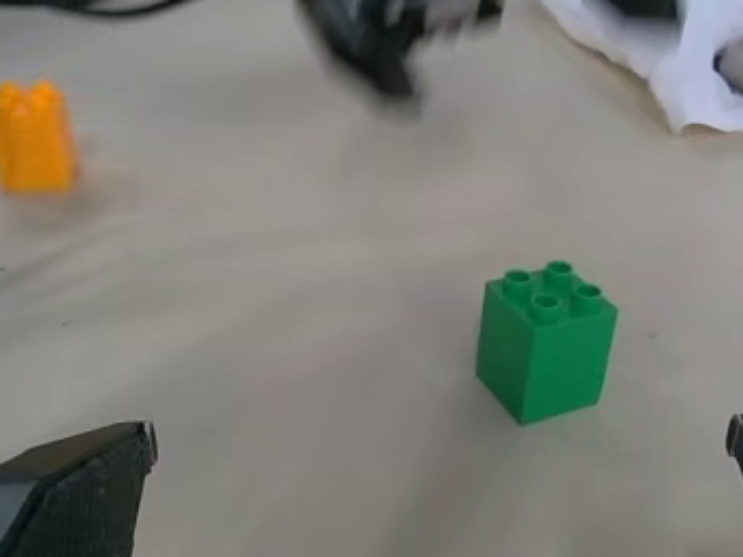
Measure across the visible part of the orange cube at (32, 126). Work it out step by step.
Actual size ≈ 5.0 cm
Edges: (32, 84), (32, 193)
Size in the image = 193 − 84 = 109 px
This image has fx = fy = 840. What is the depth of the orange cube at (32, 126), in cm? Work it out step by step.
Depth = focal length × actual size ÷ size in the image = 840 × 5.0 ÷ 109 = 38.5 cm
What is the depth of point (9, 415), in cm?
27.2
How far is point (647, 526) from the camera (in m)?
0.236
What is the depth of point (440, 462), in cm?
25.7
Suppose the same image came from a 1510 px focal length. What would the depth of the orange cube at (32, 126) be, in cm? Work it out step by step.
Depth = focal length × actual size ÷ size in the image = 1510 × 5.0 ÷ 109 = 69.3 cm
